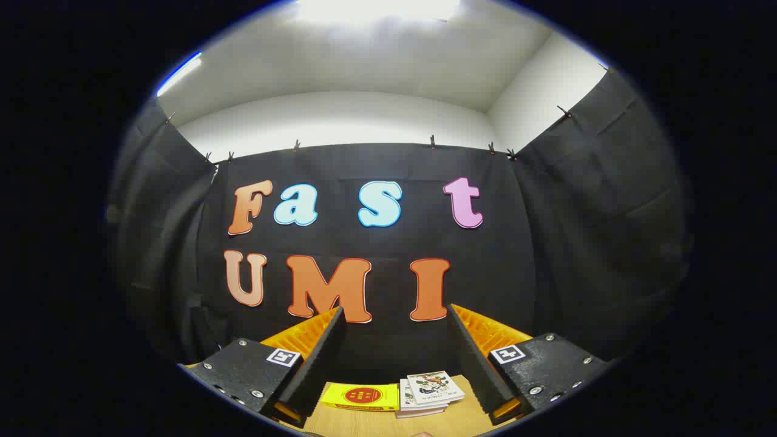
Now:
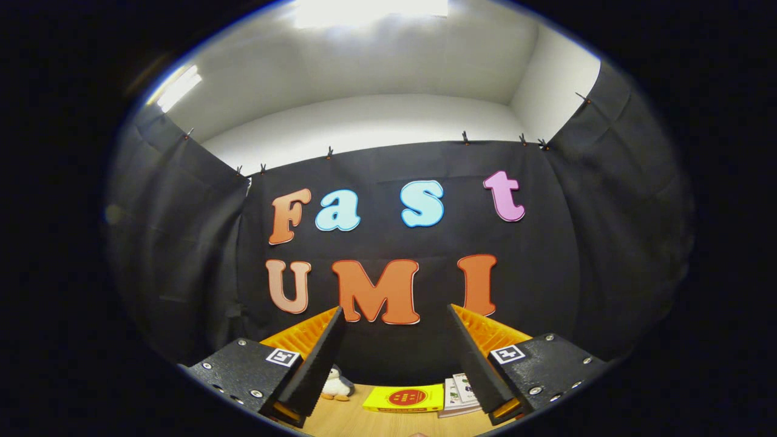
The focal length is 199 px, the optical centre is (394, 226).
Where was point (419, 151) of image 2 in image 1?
[384, 151]
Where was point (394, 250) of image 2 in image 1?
[348, 248]
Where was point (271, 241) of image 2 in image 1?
[230, 231]
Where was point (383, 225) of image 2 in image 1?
[339, 223]
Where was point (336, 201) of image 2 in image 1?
[296, 195]
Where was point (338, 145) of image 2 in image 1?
[306, 139]
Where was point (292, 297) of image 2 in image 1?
[249, 290]
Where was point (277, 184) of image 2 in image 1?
[242, 174]
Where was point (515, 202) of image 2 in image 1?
[474, 209]
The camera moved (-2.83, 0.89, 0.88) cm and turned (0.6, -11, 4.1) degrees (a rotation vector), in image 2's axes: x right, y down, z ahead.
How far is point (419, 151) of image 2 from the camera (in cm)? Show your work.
In image 1: (384, 151)
Lens distortion: too large to triangulate
Depth by eye ≈ 103.1 cm
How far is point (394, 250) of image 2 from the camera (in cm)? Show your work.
In image 1: (348, 248)
Lens distortion: small
With the camera's turn undone = (348, 248) rotated by (-0.6, 11, -4.1) degrees = (389, 251)
Disparity in x = 389 − 394 = -5 px, too small to triangulate
Depth by eye ≈ 82.4 cm
